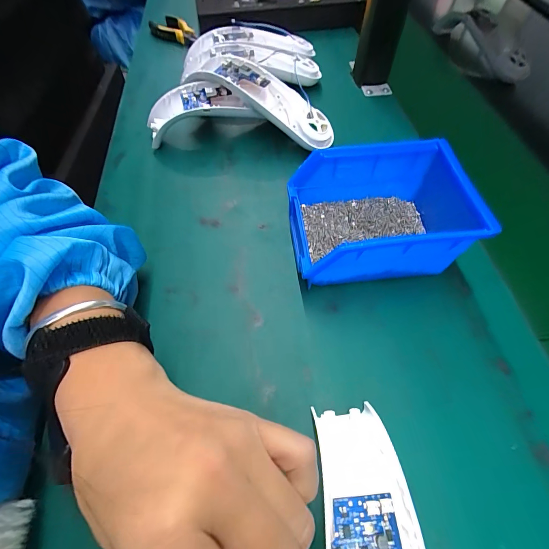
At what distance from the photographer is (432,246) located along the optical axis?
0.230 meters

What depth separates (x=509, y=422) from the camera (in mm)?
220

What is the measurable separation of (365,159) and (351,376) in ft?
0.615

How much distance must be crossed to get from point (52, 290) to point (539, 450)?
1.097ft

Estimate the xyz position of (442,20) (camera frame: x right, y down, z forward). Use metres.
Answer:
(0.303, -0.458, 0.551)

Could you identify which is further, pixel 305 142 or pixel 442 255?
pixel 305 142

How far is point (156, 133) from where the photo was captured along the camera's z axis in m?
0.368

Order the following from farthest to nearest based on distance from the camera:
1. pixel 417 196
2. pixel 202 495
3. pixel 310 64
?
pixel 310 64 > pixel 417 196 > pixel 202 495

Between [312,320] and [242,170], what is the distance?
0.672 feet

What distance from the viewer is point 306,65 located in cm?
43.9

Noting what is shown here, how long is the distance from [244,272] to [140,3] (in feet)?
2.666

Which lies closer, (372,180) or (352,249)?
(352,249)

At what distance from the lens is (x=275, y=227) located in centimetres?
31.5

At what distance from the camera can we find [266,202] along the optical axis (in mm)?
333

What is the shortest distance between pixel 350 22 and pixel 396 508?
71.9 cm

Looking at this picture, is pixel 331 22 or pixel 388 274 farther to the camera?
pixel 331 22

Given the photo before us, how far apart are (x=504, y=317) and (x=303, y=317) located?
17.2 cm

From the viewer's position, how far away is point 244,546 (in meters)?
0.099

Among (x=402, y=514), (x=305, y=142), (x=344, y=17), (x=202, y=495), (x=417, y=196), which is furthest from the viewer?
(x=344, y=17)

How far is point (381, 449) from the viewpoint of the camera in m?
0.186

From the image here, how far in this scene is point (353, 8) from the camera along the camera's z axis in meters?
0.550

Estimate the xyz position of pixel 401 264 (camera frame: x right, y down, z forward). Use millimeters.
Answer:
(107, -8, 256)

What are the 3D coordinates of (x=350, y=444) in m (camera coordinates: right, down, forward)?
(0.048, 0.107, 0.192)
